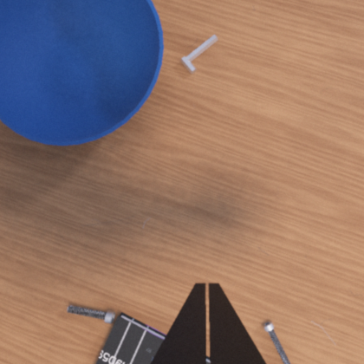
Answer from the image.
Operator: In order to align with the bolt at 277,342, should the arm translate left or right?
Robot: Right
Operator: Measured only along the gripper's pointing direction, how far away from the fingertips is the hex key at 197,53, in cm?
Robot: 16.0 centimeters
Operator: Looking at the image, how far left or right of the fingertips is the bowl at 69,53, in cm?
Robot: Left by 11.9 centimeters
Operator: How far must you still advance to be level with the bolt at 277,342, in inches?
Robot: 4.3 inches
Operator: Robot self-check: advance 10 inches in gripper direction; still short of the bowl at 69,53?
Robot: No
